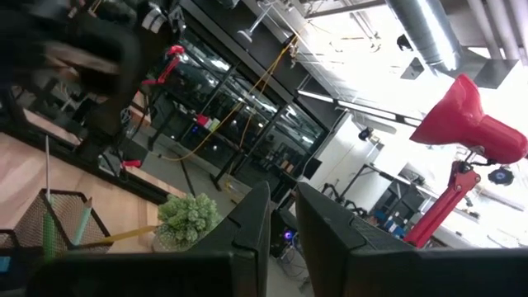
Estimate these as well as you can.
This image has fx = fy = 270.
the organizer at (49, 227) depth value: 30.7 cm
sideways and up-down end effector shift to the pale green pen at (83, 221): Left by 23.2 cm, down by 14.5 cm
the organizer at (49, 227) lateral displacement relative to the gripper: Left by 25.7 cm
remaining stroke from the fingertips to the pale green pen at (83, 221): 17.9 cm
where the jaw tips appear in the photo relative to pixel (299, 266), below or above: Above
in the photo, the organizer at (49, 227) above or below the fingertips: Below
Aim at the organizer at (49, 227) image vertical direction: Down
